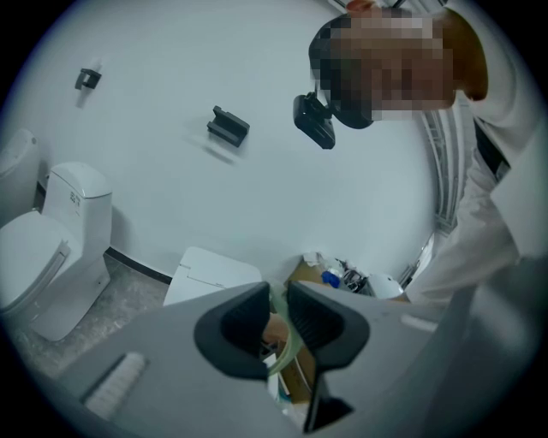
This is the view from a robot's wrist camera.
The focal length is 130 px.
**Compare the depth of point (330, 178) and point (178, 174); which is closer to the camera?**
point (178, 174)

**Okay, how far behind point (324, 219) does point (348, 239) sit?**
5.2 inches

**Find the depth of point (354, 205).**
33.5 inches

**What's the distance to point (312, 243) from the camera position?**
34.8 inches

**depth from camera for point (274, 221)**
29.5 inches

